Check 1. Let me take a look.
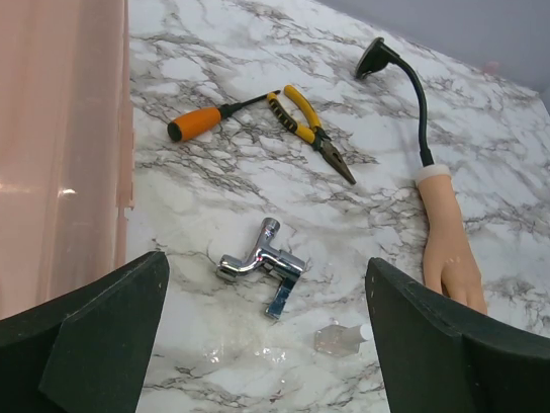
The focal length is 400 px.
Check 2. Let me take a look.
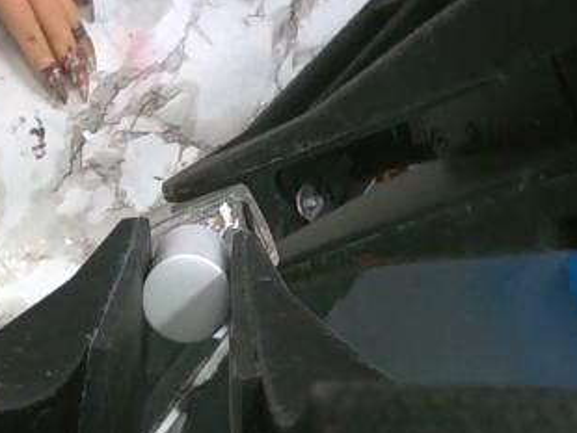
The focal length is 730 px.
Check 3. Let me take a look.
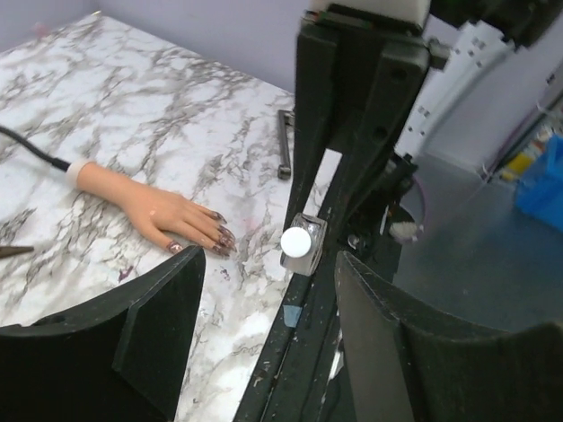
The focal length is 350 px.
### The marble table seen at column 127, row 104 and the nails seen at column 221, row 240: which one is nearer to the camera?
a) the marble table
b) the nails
b)

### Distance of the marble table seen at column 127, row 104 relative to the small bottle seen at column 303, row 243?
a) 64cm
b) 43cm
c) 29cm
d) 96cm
a)

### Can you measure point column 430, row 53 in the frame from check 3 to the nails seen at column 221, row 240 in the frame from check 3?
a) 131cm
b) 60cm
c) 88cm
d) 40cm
d)

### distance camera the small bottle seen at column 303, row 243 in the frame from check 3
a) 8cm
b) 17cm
b)

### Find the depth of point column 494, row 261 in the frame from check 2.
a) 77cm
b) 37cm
a)

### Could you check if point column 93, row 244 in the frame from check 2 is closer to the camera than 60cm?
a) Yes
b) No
a)

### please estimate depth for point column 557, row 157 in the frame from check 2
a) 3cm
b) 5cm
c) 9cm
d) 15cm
d)

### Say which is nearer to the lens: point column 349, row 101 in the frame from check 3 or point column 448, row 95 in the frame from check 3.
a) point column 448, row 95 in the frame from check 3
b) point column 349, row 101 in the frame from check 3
b)

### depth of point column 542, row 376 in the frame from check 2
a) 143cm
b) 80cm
b)

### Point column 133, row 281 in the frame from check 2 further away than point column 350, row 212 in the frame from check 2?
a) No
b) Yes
a)

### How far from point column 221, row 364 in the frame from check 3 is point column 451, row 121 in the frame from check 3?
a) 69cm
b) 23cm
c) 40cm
a)

